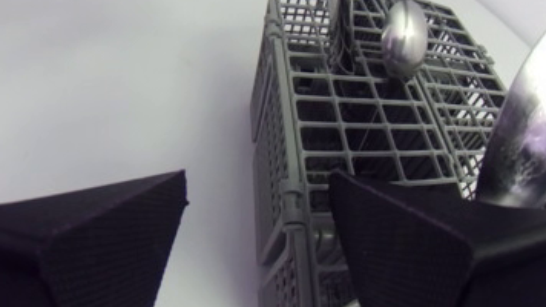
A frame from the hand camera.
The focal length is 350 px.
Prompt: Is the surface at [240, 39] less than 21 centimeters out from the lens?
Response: No.

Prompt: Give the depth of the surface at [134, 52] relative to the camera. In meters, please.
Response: I'd estimate 0.314 meters.

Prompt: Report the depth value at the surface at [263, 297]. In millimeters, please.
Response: Estimated at 192 millimeters.

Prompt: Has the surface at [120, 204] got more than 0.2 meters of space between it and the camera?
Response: No.

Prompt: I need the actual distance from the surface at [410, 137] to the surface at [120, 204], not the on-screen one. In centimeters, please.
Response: The distance is about 14.6 centimeters.

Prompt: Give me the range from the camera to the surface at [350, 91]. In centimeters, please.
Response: About 18.4 centimeters from the camera.

